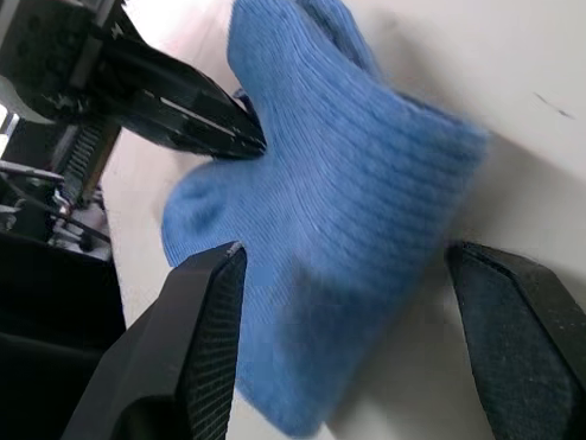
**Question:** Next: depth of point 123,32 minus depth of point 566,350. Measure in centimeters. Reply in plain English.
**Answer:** 10.9 cm more distance.

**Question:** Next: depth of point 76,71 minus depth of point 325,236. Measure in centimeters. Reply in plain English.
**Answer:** 6.8 cm more distance.

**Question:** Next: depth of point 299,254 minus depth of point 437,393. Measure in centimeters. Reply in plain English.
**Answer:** 2.1 cm more distance.

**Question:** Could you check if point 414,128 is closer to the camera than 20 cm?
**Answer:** Yes

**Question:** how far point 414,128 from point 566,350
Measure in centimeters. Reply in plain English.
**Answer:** Just about 4.5 cm.

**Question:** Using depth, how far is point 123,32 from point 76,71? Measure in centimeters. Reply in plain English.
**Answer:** Estimated: 2.3 cm.

